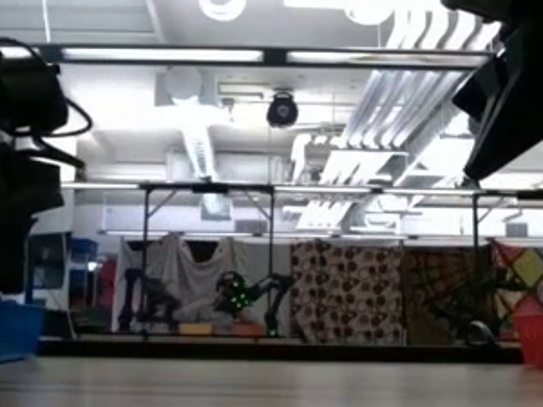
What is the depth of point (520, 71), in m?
0.315
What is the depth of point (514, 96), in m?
0.317
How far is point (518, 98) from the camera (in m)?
0.318
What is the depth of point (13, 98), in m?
0.565
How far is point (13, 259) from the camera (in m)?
0.576
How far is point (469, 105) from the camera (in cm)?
42.3
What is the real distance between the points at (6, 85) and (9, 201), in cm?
13.7
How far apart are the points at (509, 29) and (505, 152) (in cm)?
9.5
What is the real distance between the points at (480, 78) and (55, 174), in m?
0.421
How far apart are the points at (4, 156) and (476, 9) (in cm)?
43.3
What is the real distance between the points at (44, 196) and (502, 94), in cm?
37.5
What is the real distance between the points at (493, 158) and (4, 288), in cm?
47.5
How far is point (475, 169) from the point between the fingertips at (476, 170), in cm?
0.4
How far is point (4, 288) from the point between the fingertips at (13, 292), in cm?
1.0
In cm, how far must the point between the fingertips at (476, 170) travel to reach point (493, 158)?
1.1
